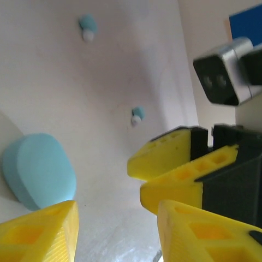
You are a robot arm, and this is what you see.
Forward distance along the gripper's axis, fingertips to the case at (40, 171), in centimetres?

Approximately 4.7 centimetres

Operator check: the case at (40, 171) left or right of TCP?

Left

